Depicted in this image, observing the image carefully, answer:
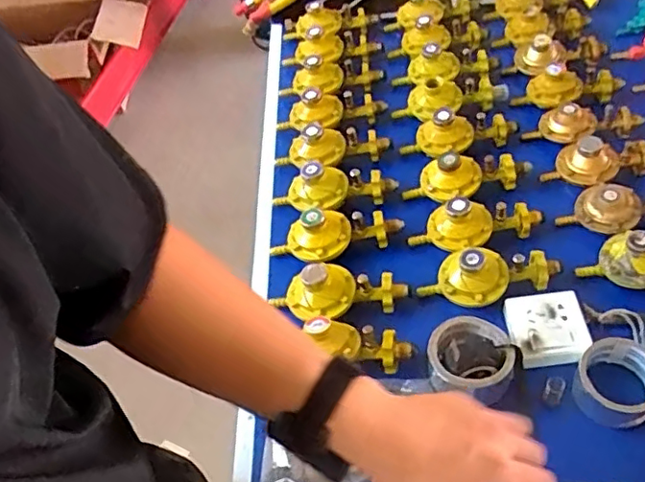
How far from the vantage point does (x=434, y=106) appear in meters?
0.927

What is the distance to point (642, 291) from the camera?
0.692 meters

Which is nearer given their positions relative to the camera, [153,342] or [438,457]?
[438,457]

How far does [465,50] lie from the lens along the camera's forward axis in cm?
101.5

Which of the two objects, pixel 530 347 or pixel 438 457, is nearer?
pixel 438 457

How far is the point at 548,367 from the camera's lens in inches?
24.94

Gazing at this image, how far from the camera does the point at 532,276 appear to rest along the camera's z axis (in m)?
0.706

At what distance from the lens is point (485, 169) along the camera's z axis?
0.840 meters

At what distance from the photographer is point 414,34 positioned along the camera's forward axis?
108.6cm

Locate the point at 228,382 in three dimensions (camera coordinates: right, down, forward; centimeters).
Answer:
(-6.2, 9.7, 40.2)

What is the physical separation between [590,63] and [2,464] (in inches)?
41.12

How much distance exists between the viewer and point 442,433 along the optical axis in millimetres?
380

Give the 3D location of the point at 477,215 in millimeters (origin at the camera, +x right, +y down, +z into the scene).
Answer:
(206, -34, 769)

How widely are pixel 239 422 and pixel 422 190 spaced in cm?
40.3

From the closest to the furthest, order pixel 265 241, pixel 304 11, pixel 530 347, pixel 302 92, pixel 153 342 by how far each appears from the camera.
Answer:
1. pixel 153 342
2. pixel 530 347
3. pixel 265 241
4. pixel 302 92
5. pixel 304 11

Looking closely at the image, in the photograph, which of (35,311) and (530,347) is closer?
(35,311)

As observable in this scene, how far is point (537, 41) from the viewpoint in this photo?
0.993 meters

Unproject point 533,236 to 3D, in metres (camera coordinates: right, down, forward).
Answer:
(0.293, -0.007, 0.797)

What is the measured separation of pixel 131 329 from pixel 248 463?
289 millimetres

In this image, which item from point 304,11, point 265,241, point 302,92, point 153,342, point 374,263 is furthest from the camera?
point 304,11

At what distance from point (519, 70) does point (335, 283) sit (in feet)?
1.847

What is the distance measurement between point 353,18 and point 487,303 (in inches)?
26.96

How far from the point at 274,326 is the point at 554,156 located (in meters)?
0.608
